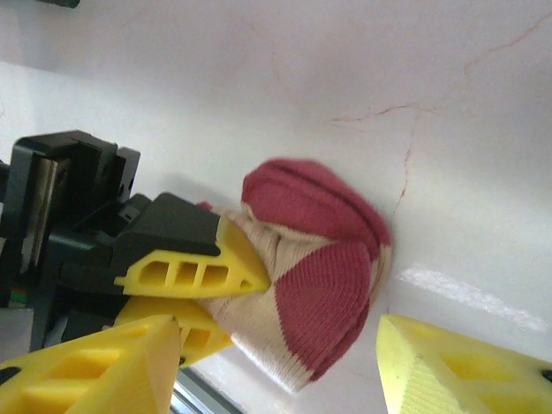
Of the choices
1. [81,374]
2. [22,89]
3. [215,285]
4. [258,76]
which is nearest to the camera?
[81,374]

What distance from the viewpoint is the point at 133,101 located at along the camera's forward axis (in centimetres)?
24.1

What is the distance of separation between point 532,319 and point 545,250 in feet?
0.090

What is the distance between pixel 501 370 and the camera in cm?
6.6

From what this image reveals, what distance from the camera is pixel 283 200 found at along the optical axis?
16.0 centimetres

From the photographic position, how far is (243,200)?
7.01 inches

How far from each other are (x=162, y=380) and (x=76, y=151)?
9.2cm

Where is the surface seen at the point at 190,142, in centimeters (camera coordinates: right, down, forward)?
(-5.3, -4.0, 21.6)

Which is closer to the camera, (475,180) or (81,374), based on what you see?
(81,374)

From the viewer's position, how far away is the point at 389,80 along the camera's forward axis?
0.137 meters

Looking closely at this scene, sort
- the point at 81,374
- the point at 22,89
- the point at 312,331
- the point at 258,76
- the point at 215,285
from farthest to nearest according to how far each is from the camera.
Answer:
the point at 22,89 > the point at 258,76 > the point at 215,285 > the point at 312,331 > the point at 81,374

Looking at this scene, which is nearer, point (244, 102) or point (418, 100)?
point (418, 100)

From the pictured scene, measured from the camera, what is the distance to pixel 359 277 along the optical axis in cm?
12.3

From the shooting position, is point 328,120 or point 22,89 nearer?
point 328,120

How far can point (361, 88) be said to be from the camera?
0.144 meters

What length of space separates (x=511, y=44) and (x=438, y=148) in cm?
3.9

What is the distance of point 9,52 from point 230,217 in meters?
0.342

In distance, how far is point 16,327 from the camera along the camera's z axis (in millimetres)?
125

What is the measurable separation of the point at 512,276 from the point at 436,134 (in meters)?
0.060

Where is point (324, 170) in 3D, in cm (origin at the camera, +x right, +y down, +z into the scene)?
(2.2, -1.7, 16.0)

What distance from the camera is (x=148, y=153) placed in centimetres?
24.5

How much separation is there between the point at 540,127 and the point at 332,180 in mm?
76

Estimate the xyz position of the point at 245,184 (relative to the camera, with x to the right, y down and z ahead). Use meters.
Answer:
(-0.016, -0.012, 0.178)
